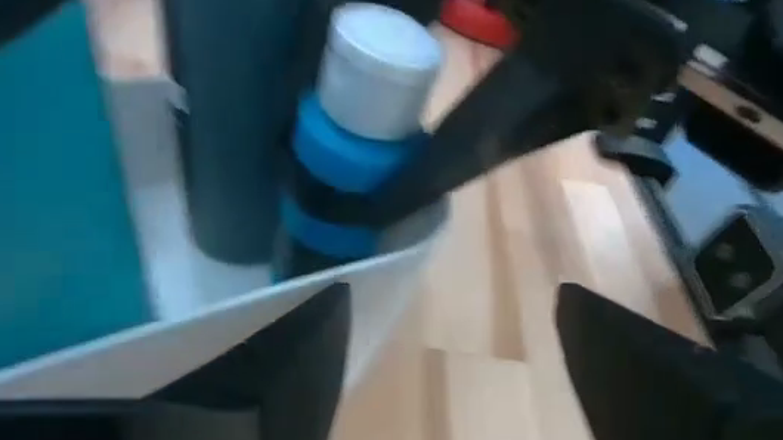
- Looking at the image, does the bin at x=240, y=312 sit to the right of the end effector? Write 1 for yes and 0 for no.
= 0
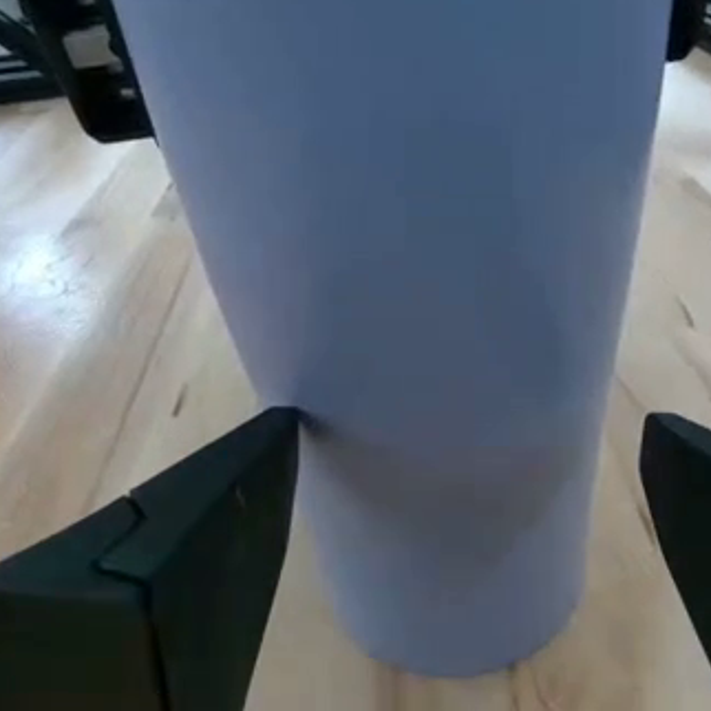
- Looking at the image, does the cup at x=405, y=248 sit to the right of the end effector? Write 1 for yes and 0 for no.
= 0
